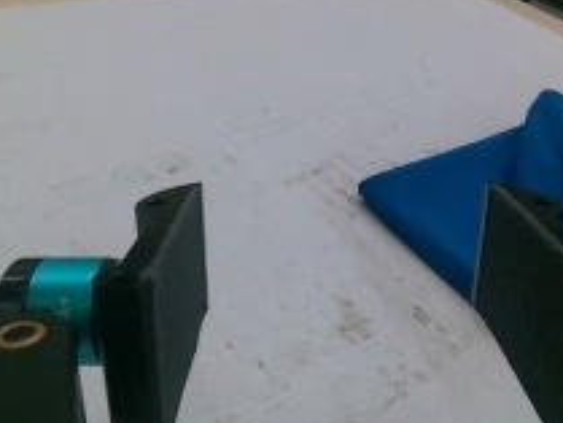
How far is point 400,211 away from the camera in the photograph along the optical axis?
288 mm

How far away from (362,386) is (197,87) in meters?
0.218

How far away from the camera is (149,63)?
1.228ft

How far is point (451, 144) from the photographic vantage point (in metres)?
0.358

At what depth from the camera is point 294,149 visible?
32.7 cm

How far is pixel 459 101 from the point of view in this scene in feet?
1.324

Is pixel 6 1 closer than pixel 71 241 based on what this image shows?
No

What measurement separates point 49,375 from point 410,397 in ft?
0.579

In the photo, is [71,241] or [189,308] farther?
[71,241]

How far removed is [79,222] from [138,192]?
33 mm

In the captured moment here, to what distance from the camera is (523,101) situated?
1.390 feet

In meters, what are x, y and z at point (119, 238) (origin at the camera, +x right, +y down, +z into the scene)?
(-0.070, 0.012, 0.253)

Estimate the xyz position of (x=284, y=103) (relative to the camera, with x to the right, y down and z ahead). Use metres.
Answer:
(0.002, -0.066, 0.363)

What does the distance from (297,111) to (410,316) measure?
0.526ft

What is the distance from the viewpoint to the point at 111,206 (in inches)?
10.56

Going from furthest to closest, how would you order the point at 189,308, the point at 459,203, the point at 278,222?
the point at 459,203 → the point at 278,222 → the point at 189,308

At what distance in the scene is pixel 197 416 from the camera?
0.196m

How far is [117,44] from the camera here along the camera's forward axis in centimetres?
38.6

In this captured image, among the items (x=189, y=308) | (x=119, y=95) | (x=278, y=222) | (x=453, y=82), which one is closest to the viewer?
(x=189, y=308)

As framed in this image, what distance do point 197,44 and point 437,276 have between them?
238mm

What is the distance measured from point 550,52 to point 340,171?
0.975 ft

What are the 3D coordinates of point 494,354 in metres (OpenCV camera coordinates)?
(0.087, 0.059, 0.237)

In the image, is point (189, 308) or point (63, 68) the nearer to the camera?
point (189, 308)
